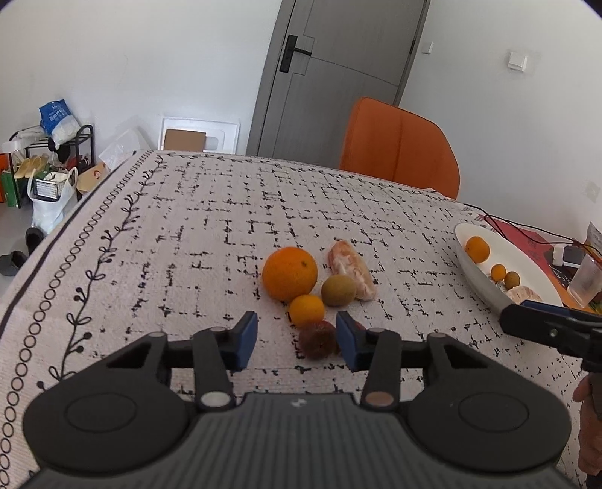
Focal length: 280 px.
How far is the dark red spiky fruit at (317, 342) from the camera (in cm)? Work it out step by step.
Real size ≈ 2.5 cm
Endpoints: (314, 321), (320, 359)
Size in pixels = sqrt((320 - 314)^2 + (359 - 321)^2) = 38 px
Depth = focal length * real size / size in pixels = 280 * 2.5 / 38 = 18.4 cm
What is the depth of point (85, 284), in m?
0.164
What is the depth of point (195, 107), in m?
1.379
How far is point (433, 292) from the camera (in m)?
0.269
